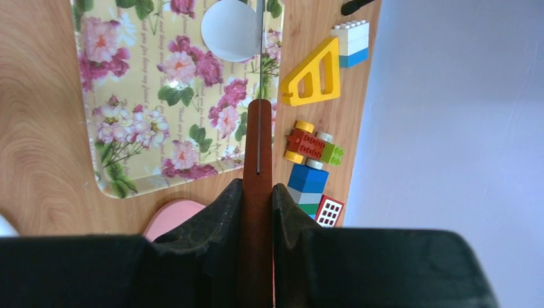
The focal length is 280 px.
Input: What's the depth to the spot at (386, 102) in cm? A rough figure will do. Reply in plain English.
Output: The distance from the camera to the spot at (386, 102) comes out to 56 cm.
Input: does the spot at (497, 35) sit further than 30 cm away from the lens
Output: yes
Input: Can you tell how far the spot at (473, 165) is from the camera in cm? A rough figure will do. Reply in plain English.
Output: The camera sees the spot at (473, 165) at a depth of 48 cm.
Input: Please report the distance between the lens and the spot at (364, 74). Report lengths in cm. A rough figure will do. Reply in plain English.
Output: Looking through the camera, the spot at (364, 74) is about 54 cm away.
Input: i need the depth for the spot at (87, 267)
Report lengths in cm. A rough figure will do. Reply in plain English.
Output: In this image, the depth of the spot at (87, 267) is roughly 3 cm.
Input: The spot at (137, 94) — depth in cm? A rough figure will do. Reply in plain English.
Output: The spot at (137, 94) sits 24 cm from the camera.
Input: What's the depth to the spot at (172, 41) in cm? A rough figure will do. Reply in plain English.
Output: The z-distance from the camera to the spot at (172, 41) is 25 cm.
